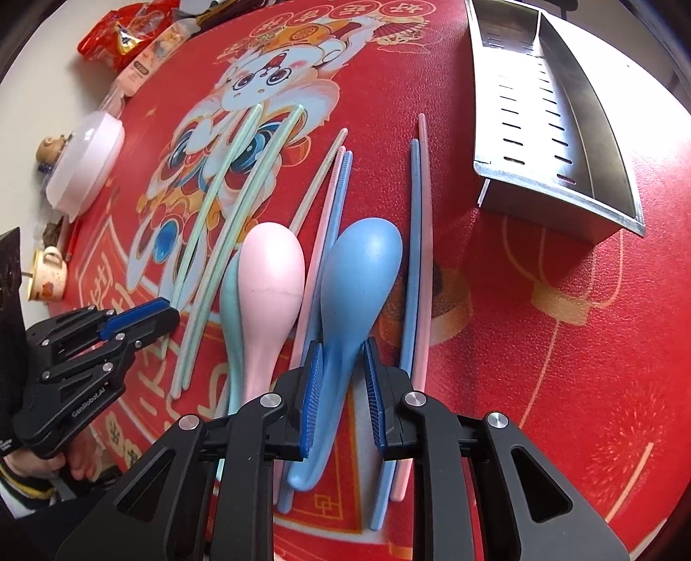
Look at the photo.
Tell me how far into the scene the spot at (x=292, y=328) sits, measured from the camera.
Looks like 142 mm.
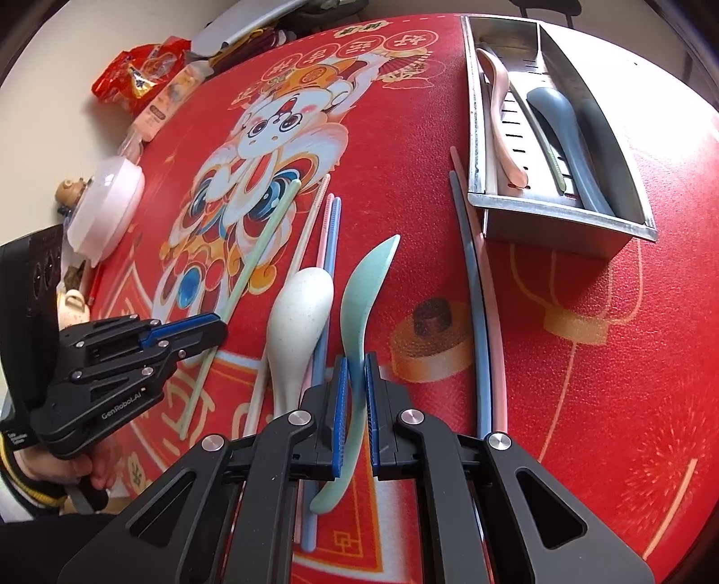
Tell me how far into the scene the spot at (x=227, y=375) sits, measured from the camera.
Looks like 173 mm.
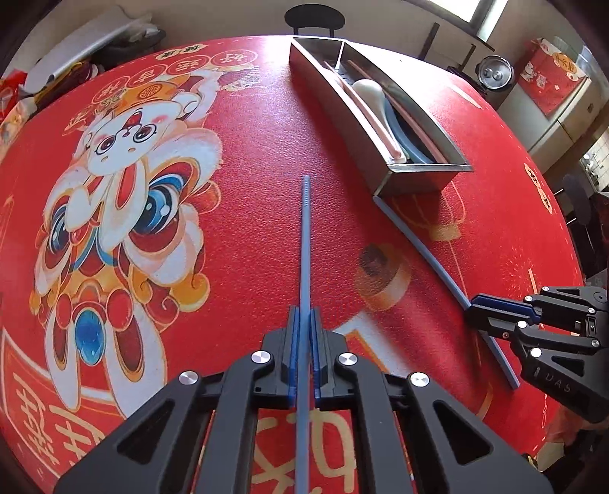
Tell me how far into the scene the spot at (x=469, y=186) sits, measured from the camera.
Looks like 201 mm.
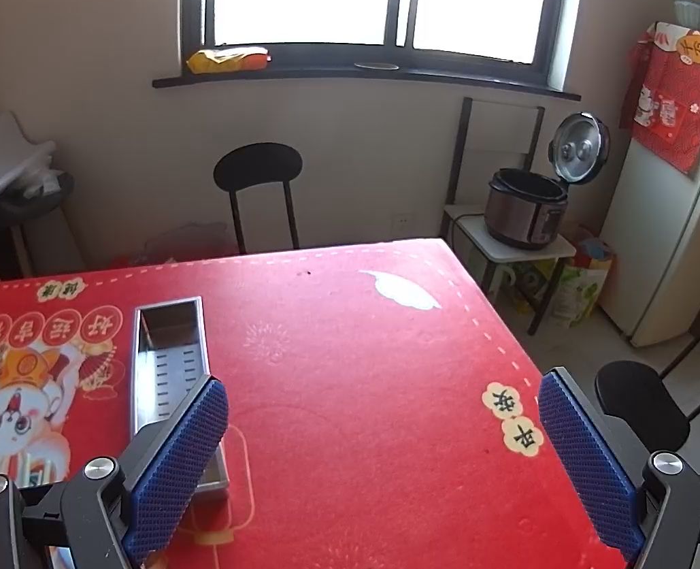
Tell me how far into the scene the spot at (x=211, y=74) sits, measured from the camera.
Looks like 1094 mm.
